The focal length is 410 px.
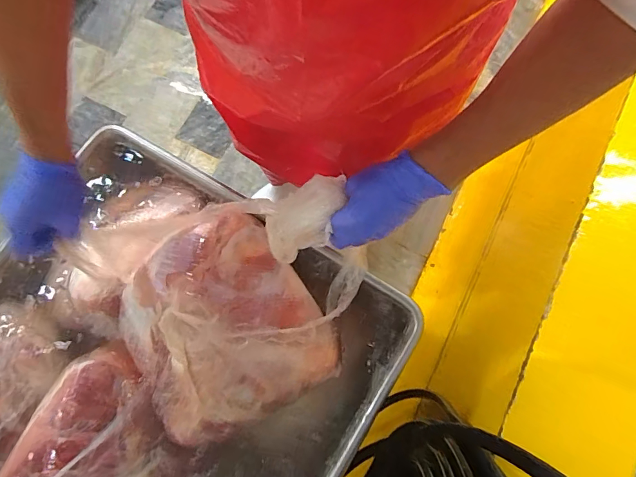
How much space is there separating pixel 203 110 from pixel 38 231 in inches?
44.39

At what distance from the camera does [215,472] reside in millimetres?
580

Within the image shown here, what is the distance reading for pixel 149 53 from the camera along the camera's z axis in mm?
1528

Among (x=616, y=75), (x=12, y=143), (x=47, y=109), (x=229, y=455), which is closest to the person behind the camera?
(x=616, y=75)

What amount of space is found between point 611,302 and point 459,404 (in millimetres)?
306

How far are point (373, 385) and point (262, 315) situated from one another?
0.198 m

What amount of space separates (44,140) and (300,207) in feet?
0.938

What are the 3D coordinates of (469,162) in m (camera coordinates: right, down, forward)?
(0.153, -0.078, 0.421)

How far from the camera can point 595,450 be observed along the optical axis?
1.805 feet

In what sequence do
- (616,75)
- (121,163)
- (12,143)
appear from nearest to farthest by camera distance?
(616,75) < (121,163) < (12,143)

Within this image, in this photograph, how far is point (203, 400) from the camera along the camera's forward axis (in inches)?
21.23

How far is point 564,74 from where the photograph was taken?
1.164ft

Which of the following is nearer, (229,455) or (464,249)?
(229,455)

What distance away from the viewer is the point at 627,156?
0.710m

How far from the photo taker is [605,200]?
701mm

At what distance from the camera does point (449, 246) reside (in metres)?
1.311

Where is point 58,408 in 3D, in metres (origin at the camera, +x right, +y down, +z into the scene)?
(-0.383, 0.250, 0.575)

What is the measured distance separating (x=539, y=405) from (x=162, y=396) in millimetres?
546

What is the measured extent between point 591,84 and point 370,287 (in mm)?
397

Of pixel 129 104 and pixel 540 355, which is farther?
pixel 129 104

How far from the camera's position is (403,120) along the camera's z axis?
1.820 ft

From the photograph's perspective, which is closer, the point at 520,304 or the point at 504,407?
the point at 504,407

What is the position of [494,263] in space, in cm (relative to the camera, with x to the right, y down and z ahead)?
(40.2, 5.8, 95.4)
